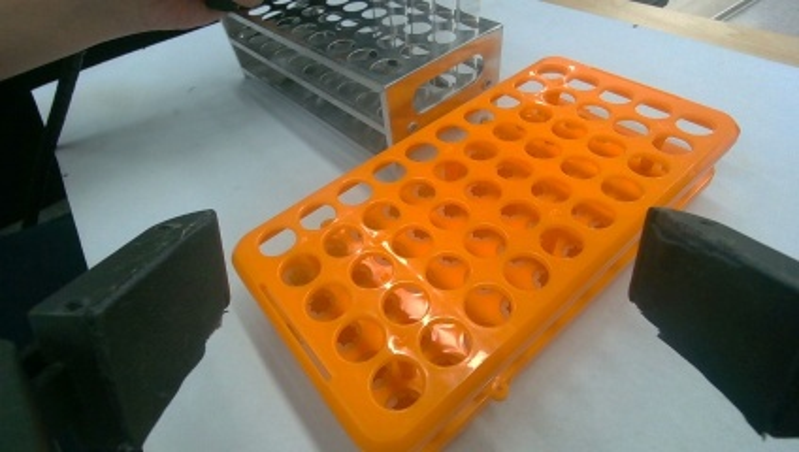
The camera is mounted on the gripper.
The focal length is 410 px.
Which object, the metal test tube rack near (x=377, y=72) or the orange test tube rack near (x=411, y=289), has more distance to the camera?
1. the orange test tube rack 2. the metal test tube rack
2
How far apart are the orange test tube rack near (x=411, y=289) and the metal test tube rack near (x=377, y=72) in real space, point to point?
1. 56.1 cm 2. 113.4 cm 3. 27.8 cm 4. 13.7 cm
4
